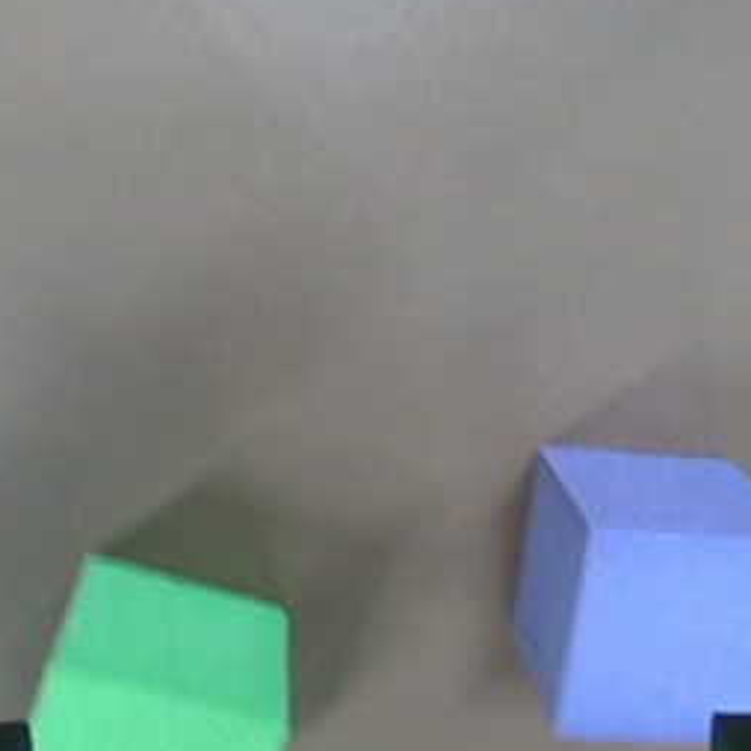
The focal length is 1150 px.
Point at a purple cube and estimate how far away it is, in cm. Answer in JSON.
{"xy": [666, 592], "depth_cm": 28.8}
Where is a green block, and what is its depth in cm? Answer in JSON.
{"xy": [164, 746], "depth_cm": 27.7}
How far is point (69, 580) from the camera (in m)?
0.33
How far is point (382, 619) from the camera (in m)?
0.34
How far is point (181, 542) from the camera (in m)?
0.33
